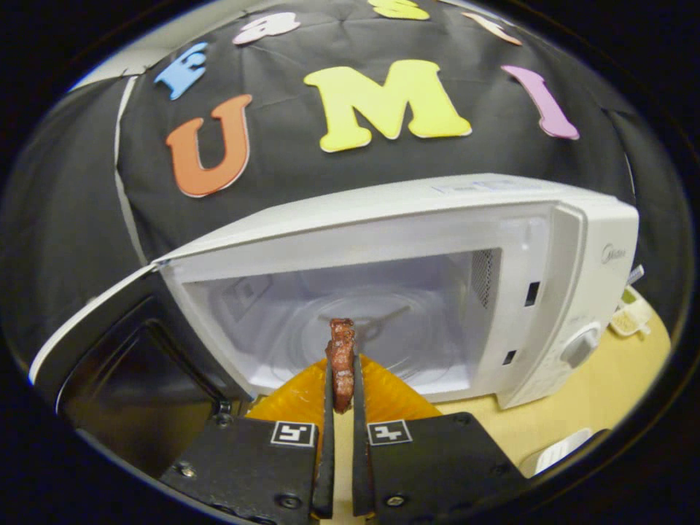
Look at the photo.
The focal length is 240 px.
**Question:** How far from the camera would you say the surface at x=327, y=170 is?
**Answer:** About 18.9 inches from the camera.

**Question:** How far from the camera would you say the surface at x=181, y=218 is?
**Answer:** About 19.3 inches from the camera.

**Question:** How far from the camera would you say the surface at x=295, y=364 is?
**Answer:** About 11.2 inches from the camera.

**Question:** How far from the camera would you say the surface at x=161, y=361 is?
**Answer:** About 5.8 inches from the camera.

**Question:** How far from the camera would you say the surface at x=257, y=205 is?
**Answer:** About 19.9 inches from the camera.

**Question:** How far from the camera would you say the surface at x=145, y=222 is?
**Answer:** About 18.7 inches from the camera.

